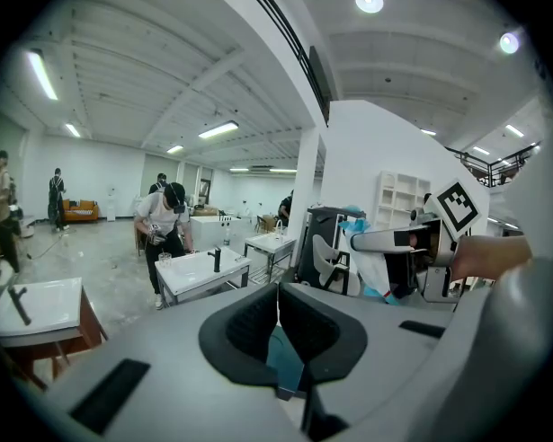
* **the spot at (x=322, y=101) z-depth (m):** 2.8
* **additional distance the spot at (x=337, y=101) beyond the packet near (x=374, y=263) (m):** 2.5
* **measured distance the spot at (x=240, y=212) to the spot at (x=233, y=166) (m):** 2.2
* **the spot at (x=380, y=128) or the spot at (x=240, y=212) nearer camera:** spot at (x=380, y=128)
* **camera range gap the spot at (x=233, y=166) over the spot at (x=338, y=104) (m):** 3.0
* **Euclidean the spot at (x=322, y=101)–the packet near (x=374, y=263) (m):** 4.2
* **the spot at (x=389, y=152) camera range (m):** 2.3
